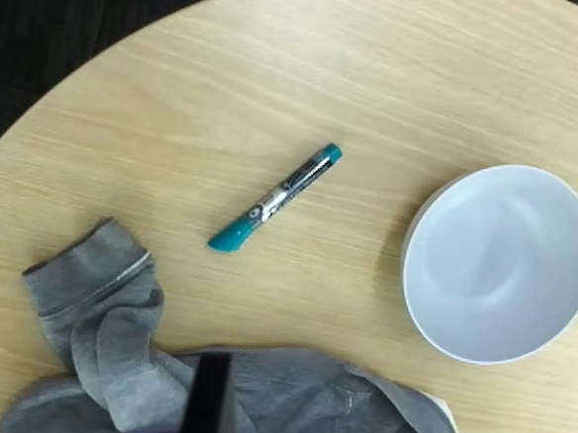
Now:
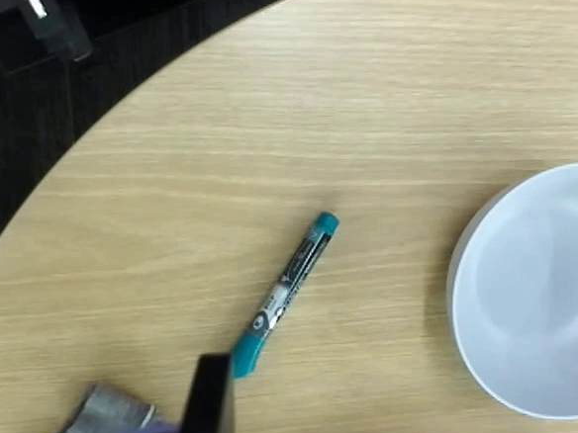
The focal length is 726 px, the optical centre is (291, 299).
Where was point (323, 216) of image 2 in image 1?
[330, 146]
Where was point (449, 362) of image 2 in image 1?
[387, 297]
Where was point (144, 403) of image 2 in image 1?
[143, 248]
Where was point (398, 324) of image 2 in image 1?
[358, 254]
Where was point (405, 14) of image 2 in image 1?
[444, 12]
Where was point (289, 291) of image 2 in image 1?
[286, 195]
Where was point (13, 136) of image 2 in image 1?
[42, 9]
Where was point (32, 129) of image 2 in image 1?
[62, 9]
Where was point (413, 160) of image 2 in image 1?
[412, 128]
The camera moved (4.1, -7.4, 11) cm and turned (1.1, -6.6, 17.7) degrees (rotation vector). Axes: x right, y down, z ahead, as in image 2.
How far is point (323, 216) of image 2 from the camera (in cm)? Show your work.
Same point in image 1: (330, 146)
Lens distortion: small
Without the rotation = (330, 146) rotated by (-1.1, 6.6, -17.7) degrees = (366, 141)
Disparity in y = 141 - 216 = -75 px
Pixels from centre = 141 - 299 = -158 px
Depth = (focal length × move down - pixels from centre × move ahead) / disparity = (726 × (-7.4) - (-158) × 11) / (-75) = (-5372.4 - (-1738)) / (-75) = -3634.4 / (-75) = 48.5 cm
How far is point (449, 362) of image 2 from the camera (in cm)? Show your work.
Same point in image 1: (387, 297)
Lens distortion: small
Without the rotation = (387, 297) rotated by (-1.1, 6.6, -17.7) degrees = (469, 268)
Disparity in y = 268 - 362 = -94 px
Pixels from centre = 268 - 299 = -31 px
Depth = (focal length × move down - pixels from centre × move ahead) / disparity = (726 × (-7.4) - (-31) × 11) / (-94) = (-5372.4 - (-341)) / (-94) = -5031.4 / (-94) = 53.5 cm
